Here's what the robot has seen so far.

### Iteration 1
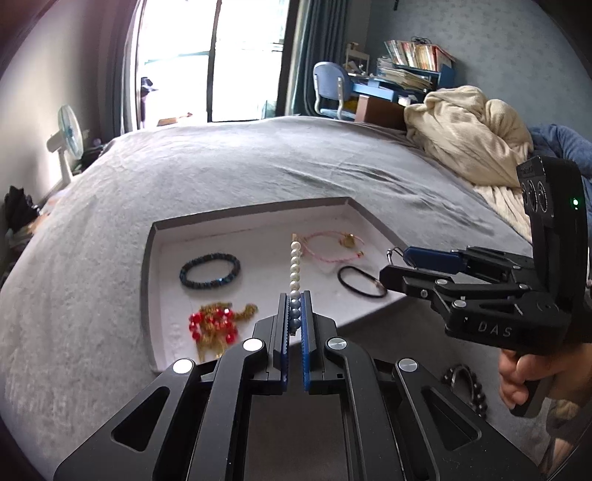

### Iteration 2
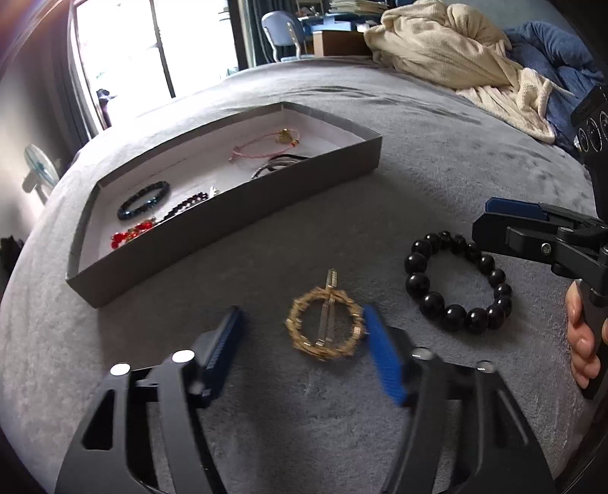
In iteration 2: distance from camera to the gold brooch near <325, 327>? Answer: 116 mm
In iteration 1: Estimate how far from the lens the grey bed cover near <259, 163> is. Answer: 515 mm
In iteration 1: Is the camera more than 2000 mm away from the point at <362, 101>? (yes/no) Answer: No
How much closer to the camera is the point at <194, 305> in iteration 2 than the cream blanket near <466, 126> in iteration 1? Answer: 567 mm
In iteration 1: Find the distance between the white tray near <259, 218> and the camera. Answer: 307 mm
